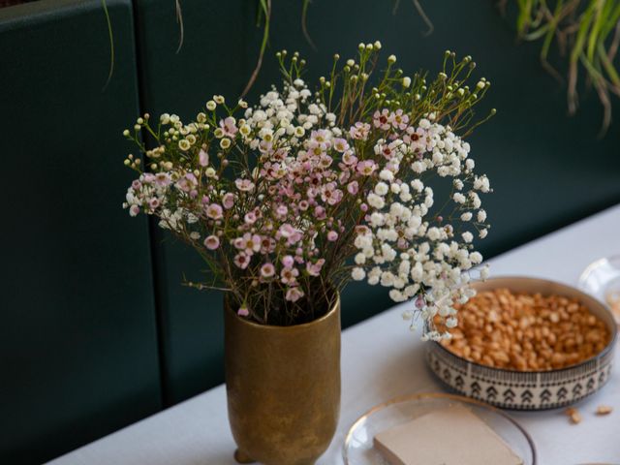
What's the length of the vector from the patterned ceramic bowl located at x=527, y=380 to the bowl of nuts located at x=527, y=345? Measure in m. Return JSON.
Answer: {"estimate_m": 0.07}
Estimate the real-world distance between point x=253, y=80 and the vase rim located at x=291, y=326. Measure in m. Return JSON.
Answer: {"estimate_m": 0.24}
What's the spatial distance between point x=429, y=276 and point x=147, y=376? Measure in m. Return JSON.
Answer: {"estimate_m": 0.35}
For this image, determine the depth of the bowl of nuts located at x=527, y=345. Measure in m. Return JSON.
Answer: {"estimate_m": 1.28}
